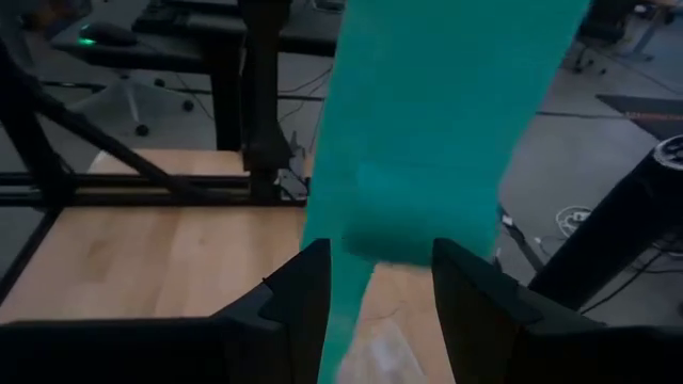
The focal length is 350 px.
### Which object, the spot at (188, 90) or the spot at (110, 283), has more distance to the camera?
I'd go with the spot at (188, 90).

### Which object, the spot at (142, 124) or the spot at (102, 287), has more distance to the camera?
I'd go with the spot at (142, 124).

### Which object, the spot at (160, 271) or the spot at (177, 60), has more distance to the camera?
I'd go with the spot at (177, 60).

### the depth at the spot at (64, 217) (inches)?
It's roughly 24.0 inches from the lens.

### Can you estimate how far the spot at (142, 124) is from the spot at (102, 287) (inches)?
About 74.4 inches apart.

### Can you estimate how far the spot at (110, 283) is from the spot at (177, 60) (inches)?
About 23.5 inches apart.

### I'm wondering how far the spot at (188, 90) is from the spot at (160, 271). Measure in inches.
Approximately 90.5 inches.

